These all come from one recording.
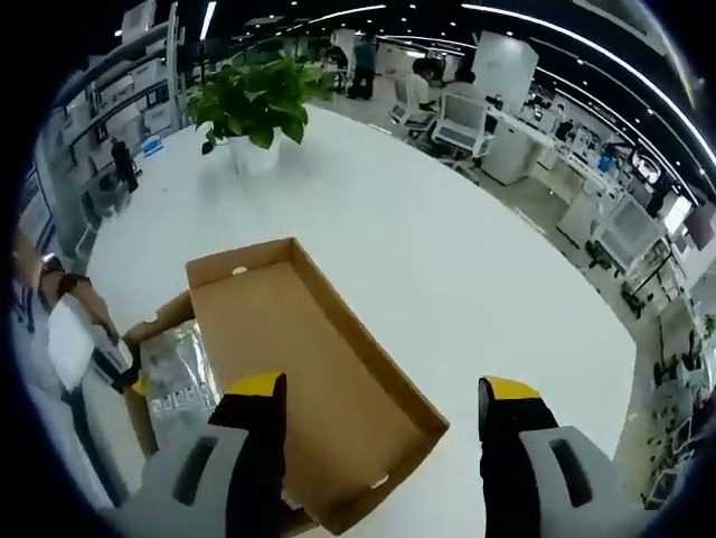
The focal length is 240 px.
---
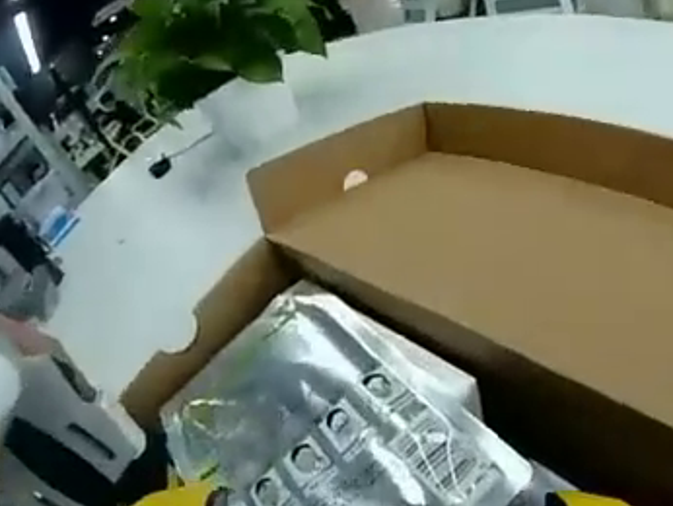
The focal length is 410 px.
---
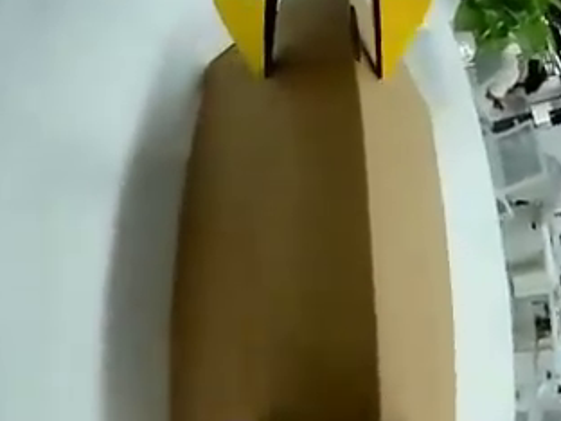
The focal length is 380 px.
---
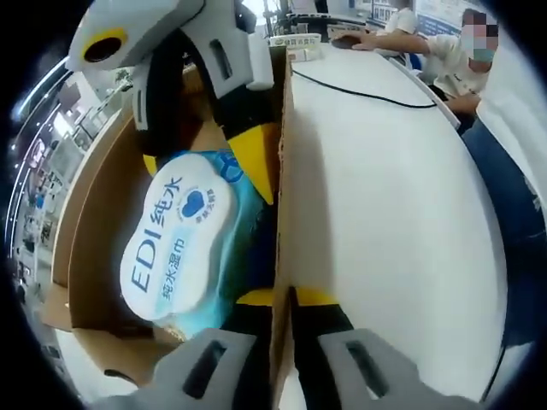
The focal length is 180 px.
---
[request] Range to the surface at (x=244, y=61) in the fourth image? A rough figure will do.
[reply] around 6 cm
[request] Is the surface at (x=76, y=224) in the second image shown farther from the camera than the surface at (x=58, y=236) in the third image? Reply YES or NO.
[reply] YES
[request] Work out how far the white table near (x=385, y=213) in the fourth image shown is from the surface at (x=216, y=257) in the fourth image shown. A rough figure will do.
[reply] around 13 cm
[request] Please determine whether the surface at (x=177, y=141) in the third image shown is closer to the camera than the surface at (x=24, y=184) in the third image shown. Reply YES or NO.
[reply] NO
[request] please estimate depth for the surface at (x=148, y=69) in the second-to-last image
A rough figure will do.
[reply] around 21 cm
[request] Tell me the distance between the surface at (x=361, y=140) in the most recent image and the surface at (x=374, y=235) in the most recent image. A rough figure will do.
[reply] around 11 cm
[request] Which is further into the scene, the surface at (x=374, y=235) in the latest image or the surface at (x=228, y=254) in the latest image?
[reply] the surface at (x=374, y=235) in the latest image
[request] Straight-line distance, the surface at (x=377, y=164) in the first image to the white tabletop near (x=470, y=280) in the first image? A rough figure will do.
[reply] around 45 cm
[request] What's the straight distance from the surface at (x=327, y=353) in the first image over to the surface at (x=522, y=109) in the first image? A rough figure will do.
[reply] around 535 cm
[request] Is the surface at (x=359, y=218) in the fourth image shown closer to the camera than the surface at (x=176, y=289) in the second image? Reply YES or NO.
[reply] YES
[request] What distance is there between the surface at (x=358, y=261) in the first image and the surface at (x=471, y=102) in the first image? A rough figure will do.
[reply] around 209 cm
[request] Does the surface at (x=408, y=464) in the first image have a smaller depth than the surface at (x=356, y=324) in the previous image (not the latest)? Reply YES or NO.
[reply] NO
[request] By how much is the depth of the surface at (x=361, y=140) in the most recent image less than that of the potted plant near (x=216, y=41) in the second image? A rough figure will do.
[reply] 34 cm
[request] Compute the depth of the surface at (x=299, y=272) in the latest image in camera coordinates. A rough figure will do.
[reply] around 13 cm
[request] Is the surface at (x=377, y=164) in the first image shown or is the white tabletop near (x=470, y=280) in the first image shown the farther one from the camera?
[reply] the surface at (x=377, y=164) in the first image shown
